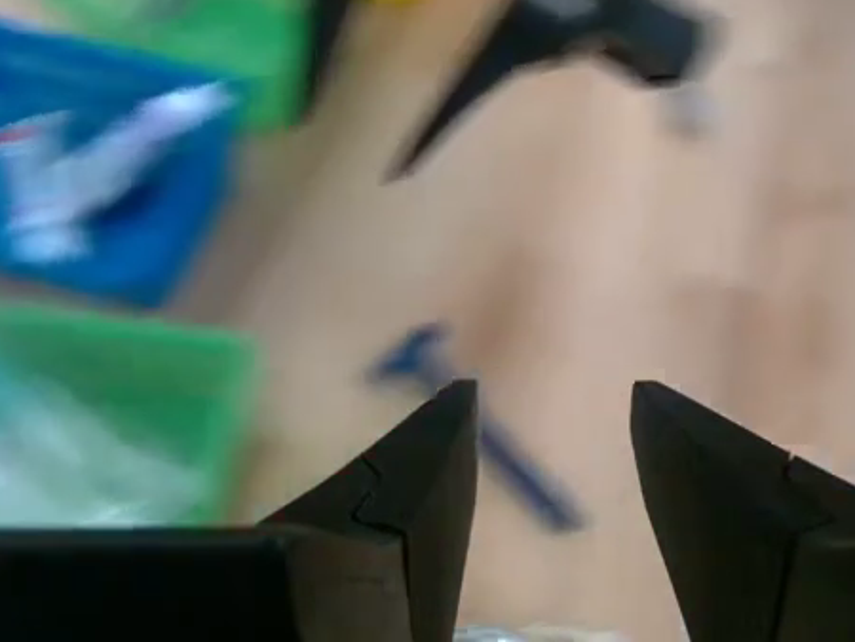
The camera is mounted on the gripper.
Query: how much to nudge the hand left or right for the green bin located at (162, 377)
In cm, please. Round it.
Result: 15 centimetres left
Query: Along the tool's pointing axis, how far past the tip is the green bin located at (162, 377)? In cm, please. Round it.
Result: 13 centimetres
